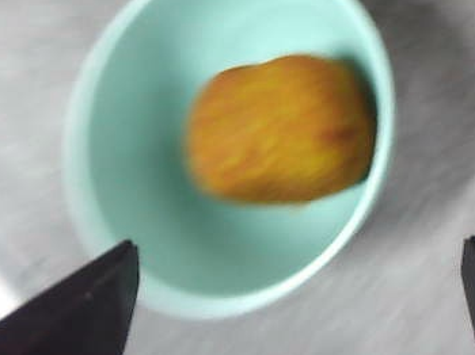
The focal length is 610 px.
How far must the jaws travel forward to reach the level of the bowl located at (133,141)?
11.2 cm
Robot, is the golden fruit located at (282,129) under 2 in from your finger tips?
no
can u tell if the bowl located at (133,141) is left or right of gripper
left
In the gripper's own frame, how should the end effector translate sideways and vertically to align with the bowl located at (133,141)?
6.5 cm to the left, 2.4 cm down
